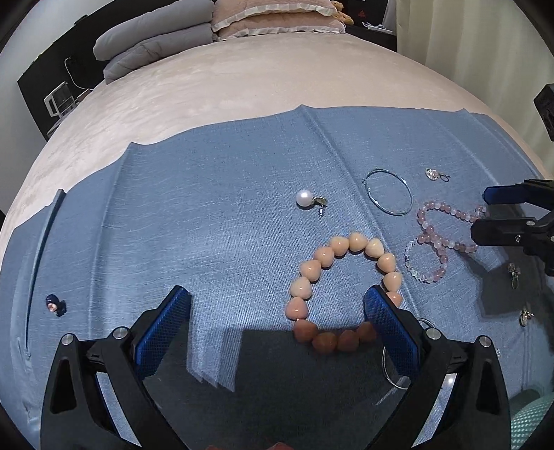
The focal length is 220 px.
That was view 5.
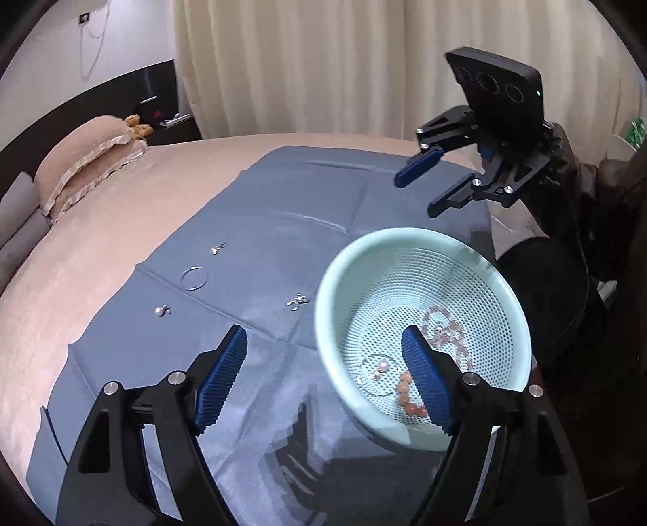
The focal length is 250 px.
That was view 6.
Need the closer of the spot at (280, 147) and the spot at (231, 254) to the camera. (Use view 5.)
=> The spot at (231, 254).
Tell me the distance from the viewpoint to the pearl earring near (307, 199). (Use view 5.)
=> 14.3 centimetres.
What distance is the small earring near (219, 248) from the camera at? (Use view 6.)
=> 37.0 centimetres.
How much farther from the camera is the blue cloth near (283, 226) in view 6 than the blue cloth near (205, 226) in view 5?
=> 25.8 centimetres.
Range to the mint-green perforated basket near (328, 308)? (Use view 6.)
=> 18.6 centimetres.
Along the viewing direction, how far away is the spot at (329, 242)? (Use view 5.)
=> 12.9 centimetres.
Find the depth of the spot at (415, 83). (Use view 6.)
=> 85.3 centimetres.
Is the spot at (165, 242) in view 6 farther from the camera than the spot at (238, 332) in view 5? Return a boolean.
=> True
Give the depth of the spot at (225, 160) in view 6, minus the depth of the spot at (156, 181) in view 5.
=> 49.5 centimetres.
